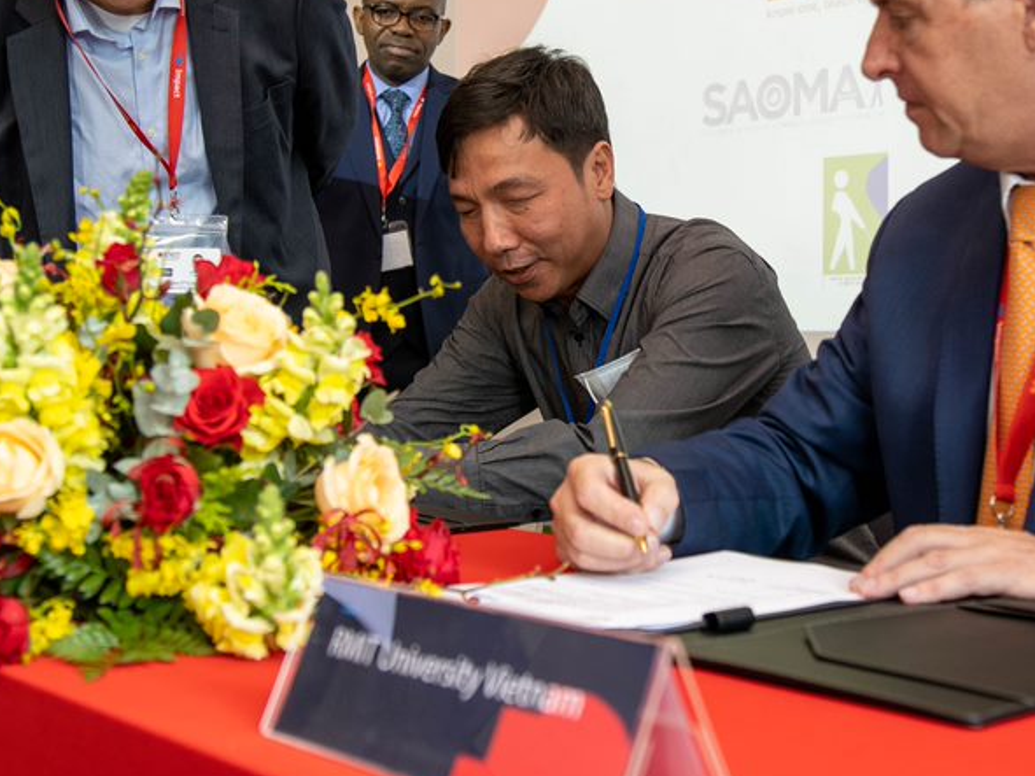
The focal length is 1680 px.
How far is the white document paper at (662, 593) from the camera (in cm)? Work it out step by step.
Endpoints: (513, 613), (846, 570)
Actual size: about 24.3 cm
Size in the image = sqrt((846 - 513)^2 + (613 - 570)^2) = 336 px
Depth = focal length * actual size / size in the image = 1680 * 24.3 / 336 = 121.5 cm
